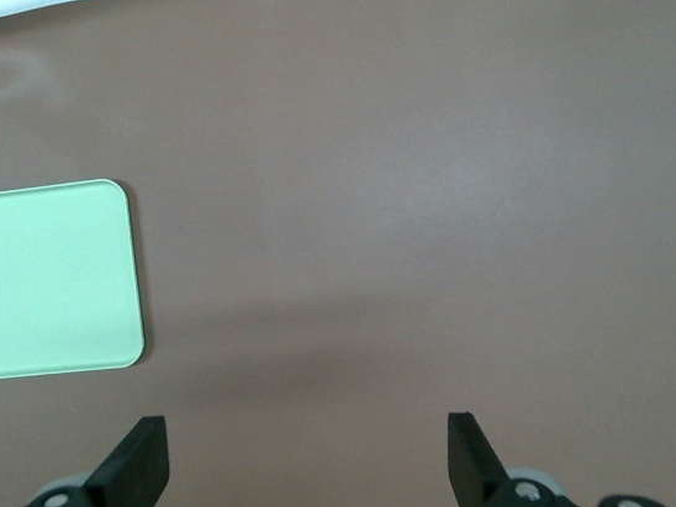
How far is the tray near 35,275 from me, looking through this camera? (Unit: millimeters) Number only.
Answer: 684
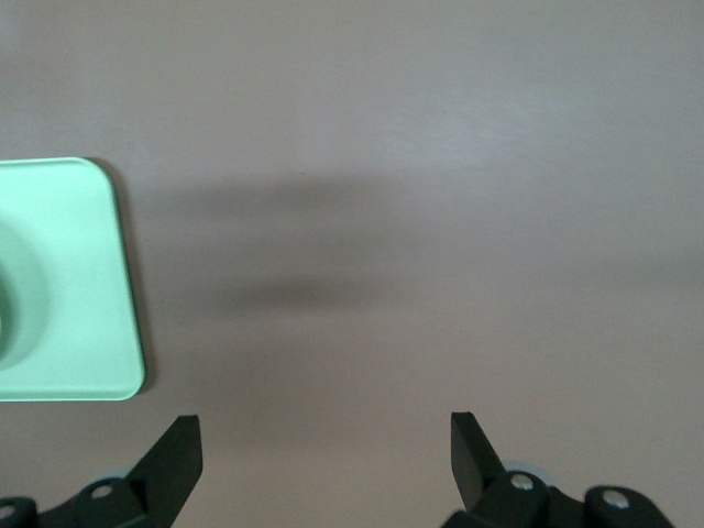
How far is the spot at 127,471 from me, looking through this camera? (Unit: millimeters) Number only.
Answer: 513
